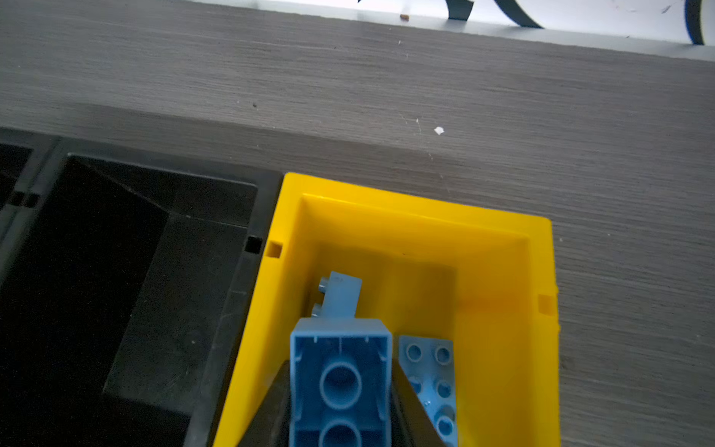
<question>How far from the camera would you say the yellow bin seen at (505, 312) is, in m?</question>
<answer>0.120</answer>
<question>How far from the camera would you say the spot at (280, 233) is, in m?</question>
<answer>0.109</answer>
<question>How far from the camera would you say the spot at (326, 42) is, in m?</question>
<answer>0.262</answer>
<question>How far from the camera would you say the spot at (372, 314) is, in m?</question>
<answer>0.172</answer>
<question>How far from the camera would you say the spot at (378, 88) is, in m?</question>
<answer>0.241</answer>
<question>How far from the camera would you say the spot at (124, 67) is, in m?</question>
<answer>0.244</answer>
